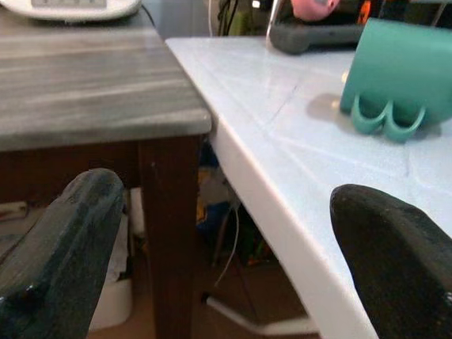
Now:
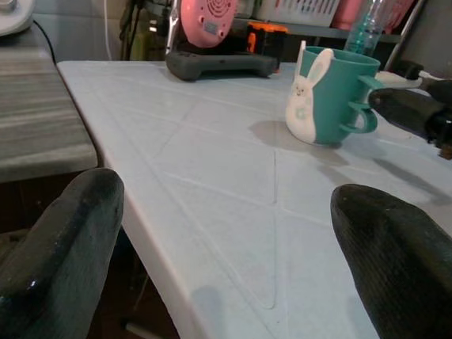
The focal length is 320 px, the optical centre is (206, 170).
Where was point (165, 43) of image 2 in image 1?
[267, 19]
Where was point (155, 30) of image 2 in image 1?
[258, 5]
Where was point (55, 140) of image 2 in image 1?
[172, 104]
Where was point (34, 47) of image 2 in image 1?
[143, 27]
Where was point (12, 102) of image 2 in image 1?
[131, 72]
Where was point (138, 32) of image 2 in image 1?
[237, 11]
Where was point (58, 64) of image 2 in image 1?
[167, 41]
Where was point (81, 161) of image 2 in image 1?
[197, 124]
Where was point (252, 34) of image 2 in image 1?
[367, 3]
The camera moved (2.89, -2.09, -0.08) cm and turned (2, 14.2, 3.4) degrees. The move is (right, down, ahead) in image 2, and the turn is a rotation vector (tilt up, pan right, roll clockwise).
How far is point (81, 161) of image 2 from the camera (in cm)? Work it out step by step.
In image 1: (197, 124)
Lens distortion: small
Corrected for the turn = (197, 124) rotated by (-2, -14.2, -3.4) degrees = (113, 137)
Shift in x = 113 - 81 = 32 px
Pixels from centre = 113 - 206 = -93 px
Depth = (focal length · move right - pixels from centre · move ahead) / shift = (320 · 2.89 - (-93) · (-0.08)) / 32 = (924.8 - 7.44) / 32 = 917.36 / 32 = 28.7 cm
